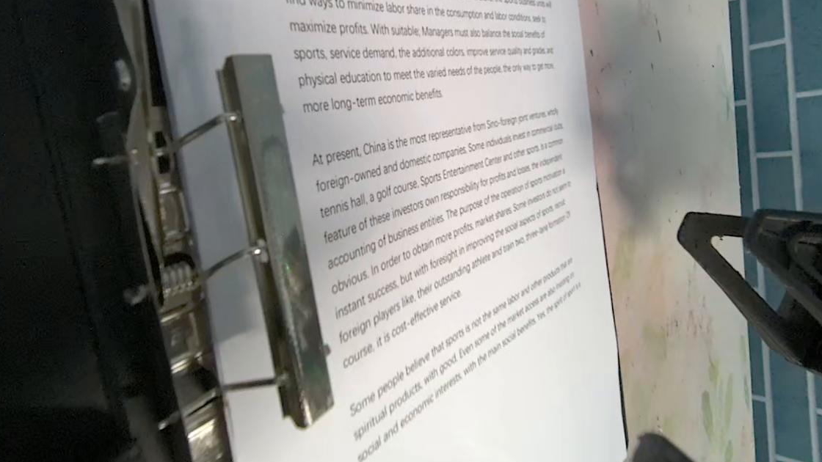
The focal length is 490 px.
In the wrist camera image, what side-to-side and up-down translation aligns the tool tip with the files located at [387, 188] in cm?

right: 0.2 centimetres, then up: 1.4 centimetres

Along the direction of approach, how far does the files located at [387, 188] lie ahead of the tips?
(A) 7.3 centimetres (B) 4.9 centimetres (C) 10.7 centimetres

A

